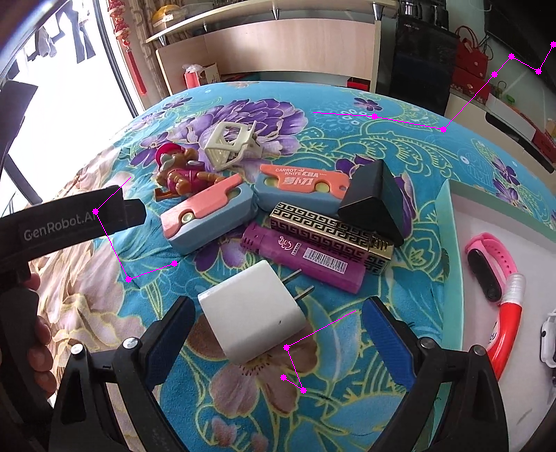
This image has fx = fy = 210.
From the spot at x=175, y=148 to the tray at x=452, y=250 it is 24 cm.
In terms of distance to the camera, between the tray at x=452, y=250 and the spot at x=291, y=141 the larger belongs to the spot at x=291, y=141.
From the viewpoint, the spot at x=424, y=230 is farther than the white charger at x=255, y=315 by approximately 5 cm.
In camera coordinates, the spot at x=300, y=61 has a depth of 101 cm.
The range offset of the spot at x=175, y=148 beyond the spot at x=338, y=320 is 6 cm.
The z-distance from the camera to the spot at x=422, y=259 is 13 cm.
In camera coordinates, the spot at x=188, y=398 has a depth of 9 cm.
